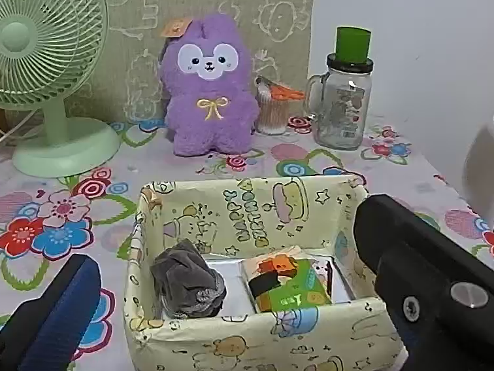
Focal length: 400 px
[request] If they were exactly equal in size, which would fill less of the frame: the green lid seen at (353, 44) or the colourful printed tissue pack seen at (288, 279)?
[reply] the green lid
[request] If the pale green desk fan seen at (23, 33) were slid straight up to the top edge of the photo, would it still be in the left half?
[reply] yes
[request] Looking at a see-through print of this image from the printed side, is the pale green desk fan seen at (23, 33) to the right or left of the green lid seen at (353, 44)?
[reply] left
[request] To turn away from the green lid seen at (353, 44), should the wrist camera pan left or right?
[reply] left
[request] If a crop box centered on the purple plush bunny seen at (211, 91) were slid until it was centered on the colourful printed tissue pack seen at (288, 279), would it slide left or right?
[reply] right
